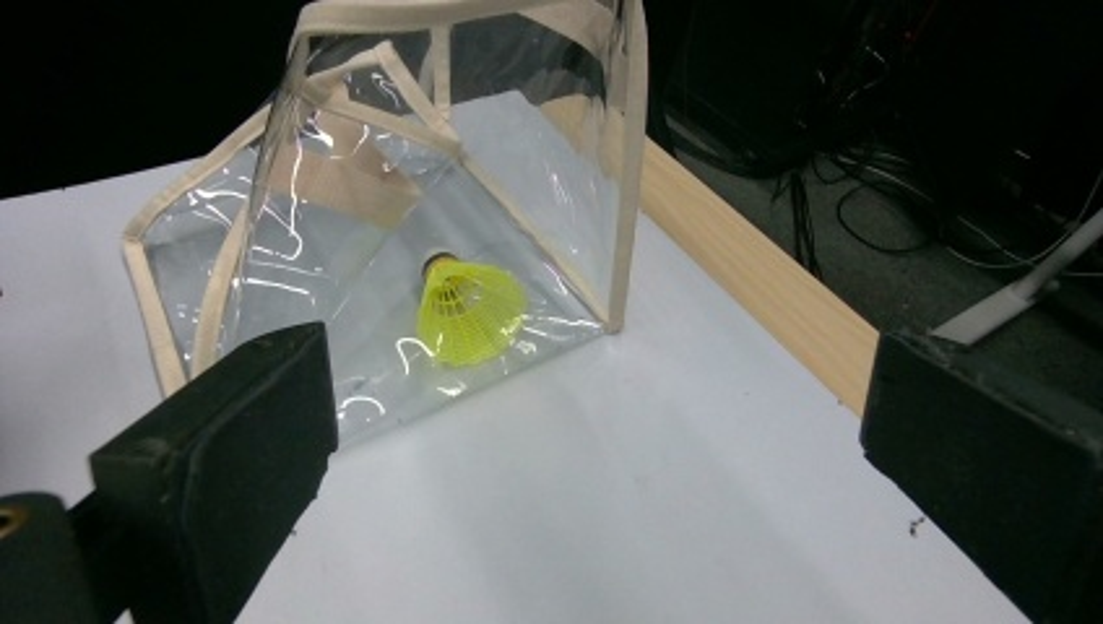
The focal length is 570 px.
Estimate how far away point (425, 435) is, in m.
0.307
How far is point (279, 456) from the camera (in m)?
0.072
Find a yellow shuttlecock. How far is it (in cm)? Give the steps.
Pixel: (472, 297)
Edges: (453, 365), (481, 265)
Span in the image = √((481 − 453)² + (365 − 265)²) = 104 px
Physical span ≈ 6.2 cm
Distance = focal length × physical span ÷ span in the image = 570 × 6.2 ÷ 104 = 34.0 cm
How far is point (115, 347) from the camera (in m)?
0.321
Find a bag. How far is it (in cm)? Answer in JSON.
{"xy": [407, 209], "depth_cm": 32.5}
